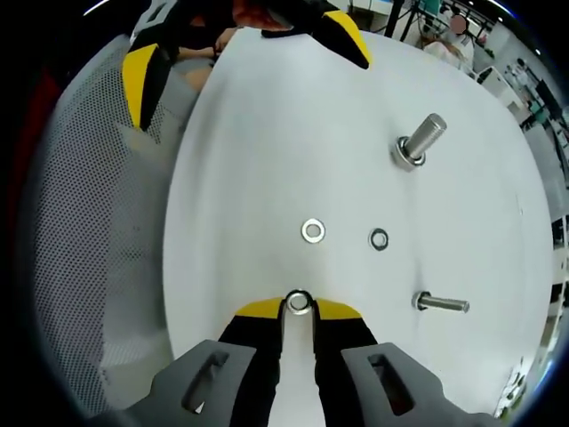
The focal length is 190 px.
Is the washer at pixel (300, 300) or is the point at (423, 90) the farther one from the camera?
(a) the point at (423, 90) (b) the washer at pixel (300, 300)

(a)

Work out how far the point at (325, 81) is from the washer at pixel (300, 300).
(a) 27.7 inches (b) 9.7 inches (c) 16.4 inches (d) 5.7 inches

(b)

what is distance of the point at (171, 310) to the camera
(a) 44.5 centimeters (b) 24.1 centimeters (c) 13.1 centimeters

(c)

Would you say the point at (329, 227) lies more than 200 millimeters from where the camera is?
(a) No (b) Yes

(a)

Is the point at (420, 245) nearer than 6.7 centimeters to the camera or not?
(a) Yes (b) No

(b)

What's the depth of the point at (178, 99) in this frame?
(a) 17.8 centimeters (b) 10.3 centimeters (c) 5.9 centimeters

(a)

